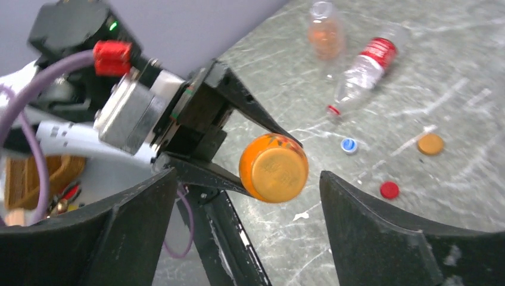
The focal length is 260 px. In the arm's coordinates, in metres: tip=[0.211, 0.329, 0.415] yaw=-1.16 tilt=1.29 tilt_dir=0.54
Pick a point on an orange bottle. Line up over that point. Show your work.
Orange bottle: at (274, 163)
Where the gripper would land: (337, 225)
Error right in the picture ≈ -0.002 m
Error up in the picture ≈ 0.021 m
Picture right, in the arm's axes = (cos(yaw), sin(yaw)) = (cos(-1.16), sin(-1.16)) = (0.399, -0.917)
Picture up, in the arm's axes = (-sin(yaw), cos(yaw)) = (0.917, 0.399)
Move = error right × picture right + error up × picture up = -0.002 × (0.399, -0.917) + 0.021 × (0.917, 0.399) = (0.018, 0.010) m
Target = tip + move = (0.211, 0.329) + (0.018, 0.010) = (0.229, 0.339) m
Distance to move = √(0.018² + 0.010²) = 0.021 m
Lined up before moving (within 0.02 m)? 0.021 ≥ 0.02, so no
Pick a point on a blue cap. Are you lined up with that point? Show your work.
Blue cap: at (348, 144)
Where the gripper would land: (337, 225)
Error right in the picture ≈ 0.039 m
Error up in the picture ≈ 0.155 m
Picture right, in the arm's axes = (cos(yaw), sin(yaw)) = (cos(-1.16), sin(-1.16)) = (0.399, -0.917)
Picture up, in the arm's axes = (-sin(yaw), cos(yaw)) = (0.917, 0.399)
Move = error right × picture right + error up × picture up = 0.039 × (0.399, -0.917) + 0.155 × (0.917, 0.399) = (0.158, 0.026) m
Target = tip + move = (0.211, 0.329) + (0.158, 0.026) = (0.369, 0.355) m
Distance to move = √(0.158² + 0.026²) = 0.160 m
Lined up (within 0.02 m)? 0.160 ≥ 0.02, so no
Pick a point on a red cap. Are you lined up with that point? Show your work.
Red cap: at (390, 190)
Where the gripper would land: (337, 225)
Error right in the picture ≈ 0.102 m
Error up in the picture ≈ 0.059 m
Picture right, in the arm's axes = (cos(yaw), sin(yaw)) = (cos(-1.16), sin(-1.16)) = (0.399, -0.917)
Picture up, in the arm's axes = (-sin(yaw), cos(yaw)) = (0.917, 0.399)
Move = error right × picture right + error up × picture up = 0.102 × (0.399, -0.917) + 0.059 × (0.917, 0.399) = (0.095, -0.070) m
Target = tip + move = (0.211, 0.329) + (0.095, -0.070) = (0.306, 0.259) m
Distance to move = √(0.095² + (-0.070)²) = 0.118 m
Lined up (within 0.02 m)? 0.118 ≥ 0.02, so no
